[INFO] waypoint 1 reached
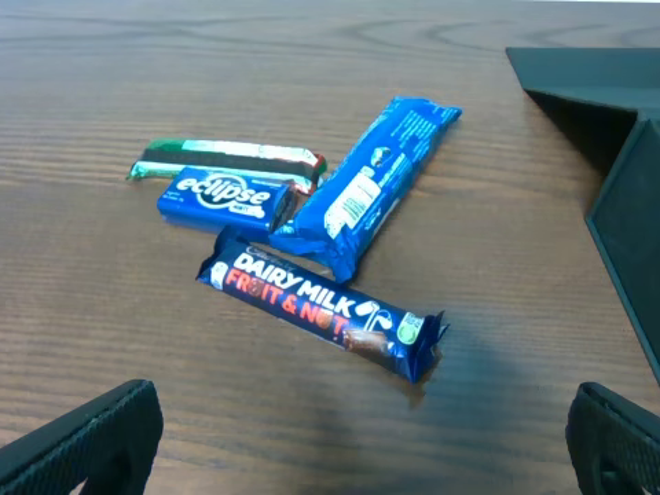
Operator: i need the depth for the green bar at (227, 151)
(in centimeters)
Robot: 31.9
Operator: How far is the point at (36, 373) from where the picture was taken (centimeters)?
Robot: 24.2
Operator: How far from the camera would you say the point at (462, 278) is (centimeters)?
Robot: 26.4
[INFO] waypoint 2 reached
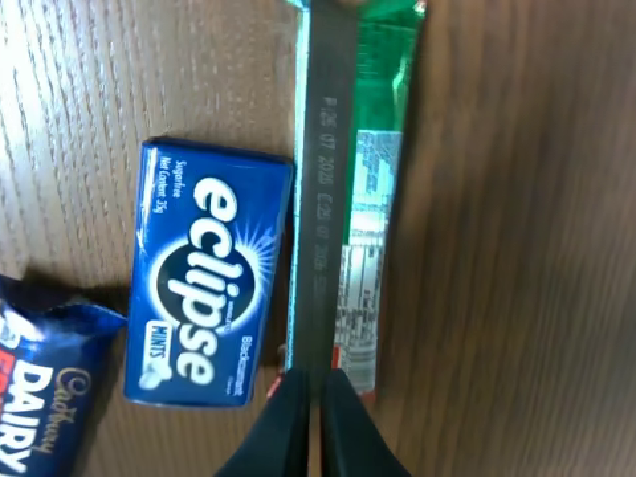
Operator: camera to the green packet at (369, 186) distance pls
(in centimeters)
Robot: 12.1
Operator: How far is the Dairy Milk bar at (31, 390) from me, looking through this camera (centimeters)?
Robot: 12.6
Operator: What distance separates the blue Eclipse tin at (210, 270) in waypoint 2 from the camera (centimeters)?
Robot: 12.0
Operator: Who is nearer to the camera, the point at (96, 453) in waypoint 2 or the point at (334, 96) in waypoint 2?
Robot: point at (334, 96) in waypoint 2
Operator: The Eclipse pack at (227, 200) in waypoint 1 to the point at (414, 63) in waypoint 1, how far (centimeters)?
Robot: 25.6
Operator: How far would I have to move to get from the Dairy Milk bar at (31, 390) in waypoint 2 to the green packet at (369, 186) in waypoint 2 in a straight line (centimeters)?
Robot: 11.7
